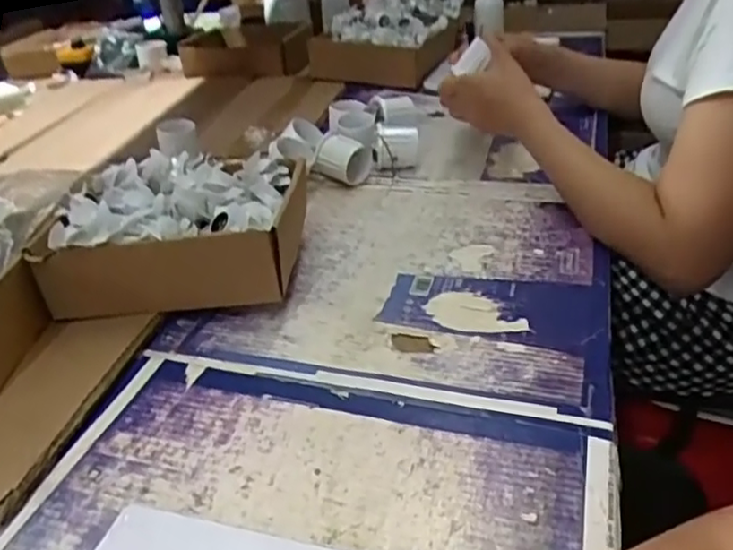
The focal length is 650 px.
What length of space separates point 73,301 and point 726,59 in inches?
23.34

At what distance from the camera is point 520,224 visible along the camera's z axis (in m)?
0.698

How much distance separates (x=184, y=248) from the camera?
1.708 ft

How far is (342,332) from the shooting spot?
54.9 cm

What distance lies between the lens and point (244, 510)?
40.3 centimetres

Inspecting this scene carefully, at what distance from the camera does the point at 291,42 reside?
1110 mm

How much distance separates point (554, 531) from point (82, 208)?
47.5 centimetres

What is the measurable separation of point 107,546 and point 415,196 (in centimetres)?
51.2

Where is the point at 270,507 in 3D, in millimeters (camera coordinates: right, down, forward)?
(-59, 144, 404)

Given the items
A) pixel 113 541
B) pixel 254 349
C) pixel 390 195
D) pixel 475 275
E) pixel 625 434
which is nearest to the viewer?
pixel 113 541

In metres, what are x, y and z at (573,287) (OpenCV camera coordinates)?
(0.188, 0.012, 0.594)

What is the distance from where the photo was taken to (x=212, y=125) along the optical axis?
4.384ft

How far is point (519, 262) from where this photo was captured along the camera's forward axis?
63.2cm

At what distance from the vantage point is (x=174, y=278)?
536mm

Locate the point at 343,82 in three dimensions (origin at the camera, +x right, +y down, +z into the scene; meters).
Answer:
(-0.039, -0.327, 1.114)

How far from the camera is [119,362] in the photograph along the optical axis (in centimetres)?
50.9

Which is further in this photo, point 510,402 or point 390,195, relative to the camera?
point 390,195

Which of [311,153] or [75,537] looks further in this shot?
[311,153]

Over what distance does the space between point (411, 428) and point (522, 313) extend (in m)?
0.167

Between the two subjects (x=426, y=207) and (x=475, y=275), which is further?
(x=426, y=207)

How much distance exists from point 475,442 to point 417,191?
1.335 feet

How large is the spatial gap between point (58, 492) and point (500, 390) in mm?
309

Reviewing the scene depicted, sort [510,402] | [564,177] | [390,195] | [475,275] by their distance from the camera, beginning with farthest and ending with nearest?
[390,195]
[564,177]
[475,275]
[510,402]
